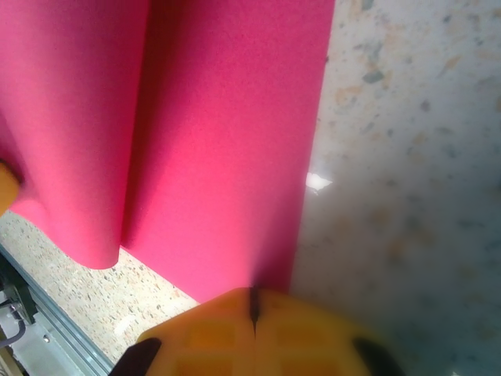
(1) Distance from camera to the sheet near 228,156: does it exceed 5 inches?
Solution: Nope.
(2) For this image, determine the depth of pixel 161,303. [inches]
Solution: 5.4
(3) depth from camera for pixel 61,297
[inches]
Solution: 9.9
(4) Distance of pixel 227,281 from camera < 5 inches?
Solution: Yep.
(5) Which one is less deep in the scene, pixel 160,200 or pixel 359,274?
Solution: pixel 359,274
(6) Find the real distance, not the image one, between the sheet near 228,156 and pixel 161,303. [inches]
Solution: 3.6
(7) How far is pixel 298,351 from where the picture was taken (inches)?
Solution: 2.3
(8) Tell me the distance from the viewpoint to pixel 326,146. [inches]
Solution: 2.5
